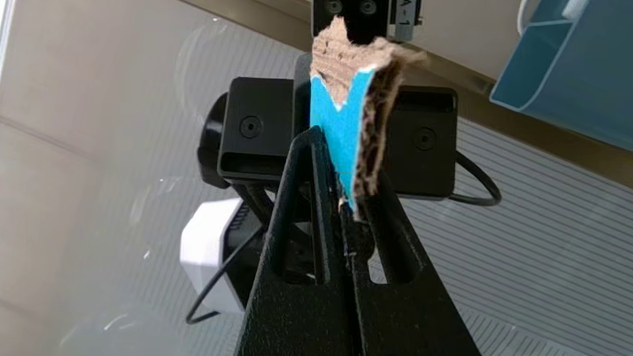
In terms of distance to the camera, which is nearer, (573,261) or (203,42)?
(203,42)

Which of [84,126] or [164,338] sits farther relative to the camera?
[164,338]

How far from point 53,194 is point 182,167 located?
24.1cm

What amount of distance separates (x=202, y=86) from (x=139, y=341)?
50.3 centimetres

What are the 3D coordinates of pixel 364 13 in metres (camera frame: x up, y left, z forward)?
(0.089, -0.025, 0.253)

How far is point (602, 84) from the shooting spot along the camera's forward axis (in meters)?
0.45

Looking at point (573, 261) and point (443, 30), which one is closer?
point (443, 30)

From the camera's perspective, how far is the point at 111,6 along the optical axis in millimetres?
642

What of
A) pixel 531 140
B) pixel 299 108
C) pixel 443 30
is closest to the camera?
pixel 299 108

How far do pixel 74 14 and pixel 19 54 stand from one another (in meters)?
0.12

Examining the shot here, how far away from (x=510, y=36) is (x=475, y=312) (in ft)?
1.52

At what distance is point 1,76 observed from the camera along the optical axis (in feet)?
2.29

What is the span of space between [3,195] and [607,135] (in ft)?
2.88

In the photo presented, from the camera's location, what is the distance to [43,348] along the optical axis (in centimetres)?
88.9

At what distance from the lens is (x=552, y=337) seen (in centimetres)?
81.8

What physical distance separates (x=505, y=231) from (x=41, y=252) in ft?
2.58

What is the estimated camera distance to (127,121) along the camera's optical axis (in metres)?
0.70

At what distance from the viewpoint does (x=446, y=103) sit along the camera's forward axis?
0.23m

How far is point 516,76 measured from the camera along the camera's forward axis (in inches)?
22.27

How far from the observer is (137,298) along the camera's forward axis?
0.83 m

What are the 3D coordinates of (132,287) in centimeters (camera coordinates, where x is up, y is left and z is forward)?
(-19.2, 32.5, 81.9)

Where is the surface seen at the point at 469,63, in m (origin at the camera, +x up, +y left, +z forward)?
(0.146, -0.194, 0.606)

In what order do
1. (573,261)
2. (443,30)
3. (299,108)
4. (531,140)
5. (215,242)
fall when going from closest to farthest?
1. (299,108)
2. (215,242)
3. (443,30)
4. (531,140)
5. (573,261)
